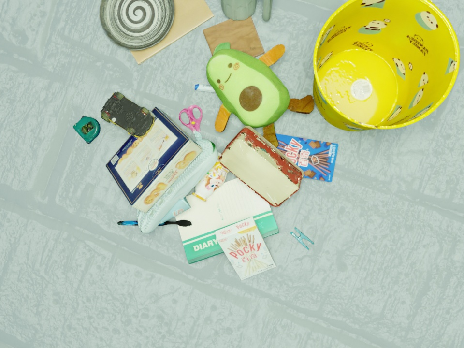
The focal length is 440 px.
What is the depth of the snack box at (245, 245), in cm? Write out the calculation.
Endpoints: (232, 224), (256, 275)
Physical span ≈ 11.8 cm
Span in pixels = √((256 - 232)² + (275 - 224)²) = 56 px
Depth = focal length · physical span / span in pixels = 440 · 11.8 / 56 = 92.7 cm
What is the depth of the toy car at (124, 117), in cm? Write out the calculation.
Endpoints: (106, 102), (150, 129)
Physical span ≈ 11.5 cm
Span in pixels = √((150 - 106)² + (129 - 102)²) = 52 px
Depth = focal length · physical span / span in pixels = 440 · 11.5 / 52 = 97.3 cm
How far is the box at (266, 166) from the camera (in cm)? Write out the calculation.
Endpoints: (231, 140), (293, 193)
Physical span ≈ 17.1 cm
Span in pixels = √((293 - 231)² + (193 - 140)²) = 82 px
Depth = focal length · physical span / span in pixels = 440 · 17.1 / 82 = 91.8 cm
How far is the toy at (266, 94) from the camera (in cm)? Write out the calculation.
Endpoints: (218, 97), (312, 97)
Physical span ≈ 19.9 cm
Span in pixels = 312 - 218 = 94 px
Depth = focal length · physical span / span in pixels = 440 · 19.9 / 94 = 93.1 cm
